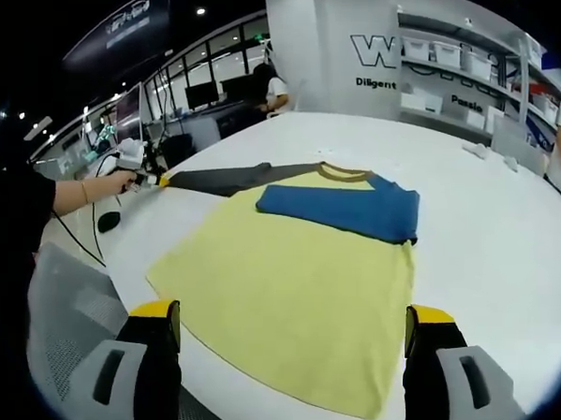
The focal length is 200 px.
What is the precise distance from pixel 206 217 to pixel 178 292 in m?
0.165

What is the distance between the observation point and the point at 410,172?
16.13 inches

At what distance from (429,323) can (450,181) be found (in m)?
0.480

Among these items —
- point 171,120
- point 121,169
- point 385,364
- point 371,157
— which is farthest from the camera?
point 171,120

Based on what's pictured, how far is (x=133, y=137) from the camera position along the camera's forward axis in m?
0.542

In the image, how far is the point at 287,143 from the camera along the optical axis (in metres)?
0.641

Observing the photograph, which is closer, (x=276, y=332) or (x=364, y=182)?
(x=276, y=332)

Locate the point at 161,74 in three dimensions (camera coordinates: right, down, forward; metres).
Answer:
(-3.472, -3.931, 3.926)

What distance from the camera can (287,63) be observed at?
2.039 m

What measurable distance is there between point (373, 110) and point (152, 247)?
2709 millimetres

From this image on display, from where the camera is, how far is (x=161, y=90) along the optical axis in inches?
168.38

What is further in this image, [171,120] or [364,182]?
[171,120]

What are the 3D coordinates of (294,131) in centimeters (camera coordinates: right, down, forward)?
(5.5, -31.9, 75.6)

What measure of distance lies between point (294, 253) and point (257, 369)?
0.531 feet

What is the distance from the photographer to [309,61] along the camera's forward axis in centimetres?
192.9

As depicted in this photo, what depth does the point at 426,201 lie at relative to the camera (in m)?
0.317

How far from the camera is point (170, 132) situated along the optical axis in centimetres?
242.0

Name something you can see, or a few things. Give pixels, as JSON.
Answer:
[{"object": "white table", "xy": [485, 253]}]
